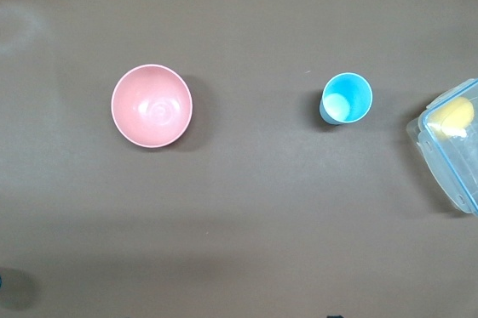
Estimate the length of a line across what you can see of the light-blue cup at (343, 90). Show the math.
Real size ~ 8.2 cm
Opposite edges: (341, 73), (349, 123)
Size in the image = sqrt((349 - 341)**2 + (123 - 73)**2) = 51 px
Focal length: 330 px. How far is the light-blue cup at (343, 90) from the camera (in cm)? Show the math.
Distance from the camera = focal length * real size / size in the image = 330 * 8.2 / 51 = 53.1 cm
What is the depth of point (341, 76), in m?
0.517
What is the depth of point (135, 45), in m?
0.581
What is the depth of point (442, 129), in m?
0.516
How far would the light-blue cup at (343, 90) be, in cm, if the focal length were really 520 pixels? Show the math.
Distance from the camera = focal length * real size / size in the image = 520 * 8.2 / 51 = 83.6 cm
